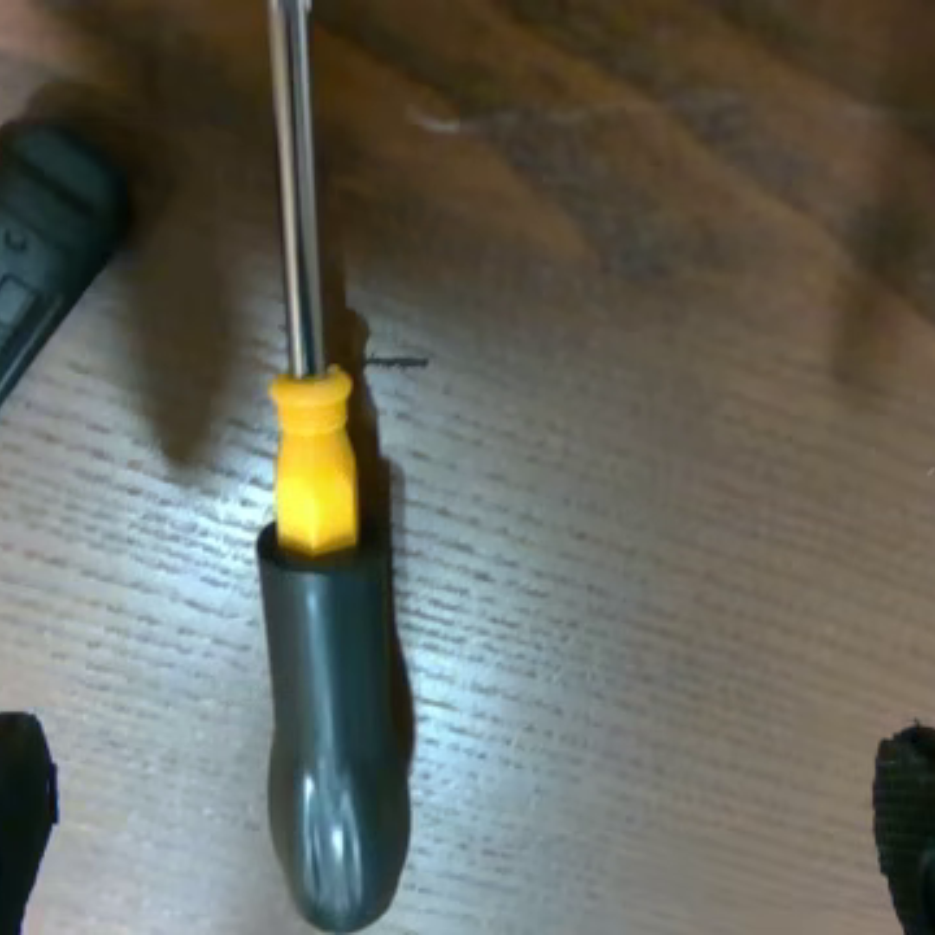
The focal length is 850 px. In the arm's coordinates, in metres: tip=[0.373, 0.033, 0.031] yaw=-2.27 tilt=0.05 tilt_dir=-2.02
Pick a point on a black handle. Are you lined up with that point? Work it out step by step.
Black handle: at (35, 224)
Where the gripper would land: (448, 567)
Error right in the picture ≈ -0.049 m
Error up in the picture ≈ 0.054 m
Picture right, in the arm's axes = (cos(yaw), sin(yaw)) = (cos(-2.27), sin(-2.27)) = (-0.644, -0.765)
Picture up, in the arm's axes = (-sin(yaw), cos(yaw)) = (0.765, -0.644)
Move = error right * picture right + error up * picture up = -0.049 * (-0.644, -0.765) + 0.054 * (0.765, -0.644) = (0.073, 0.003) m
Target = tip + move = (0.373, 0.033) + (0.073, 0.003) = (0.446, 0.036) m
Distance to move = sqrt(0.073^2 + 0.003^2) = 0.073 m
Lined up (within 0.02 m)? 0.073 >= 0.02, so no
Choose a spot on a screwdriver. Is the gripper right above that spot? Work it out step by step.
Screwdriver: at (323, 557)
Where the gripper would land: (448, 567)
Error right in the picture ≈ -0.017 m
Error up in the picture ≈ 0.011 m
Picture right, in the arm's axes = (cos(yaw), sin(yaw)) = (cos(-2.27), sin(-2.27)) = (-0.644, -0.765)
Picture up, in the arm's axes = (-sin(yaw), cos(yaw)) = (0.765, -0.644)
Move = error right * picture right + error up * picture up = -0.017 * (-0.644, -0.765) + 0.011 * (0.765, -0.644) = (0.019, 0.006) m
Target = tip + move = (0.373, 0.033) + (0.019, 0.006) = (0.392, 0.039) m
Distance to move = sqrt(0.019^2 + 0.006^2) = 0.01992 m
Lined up (within 0.02 m)? 0.01992 < 0.02, so yes
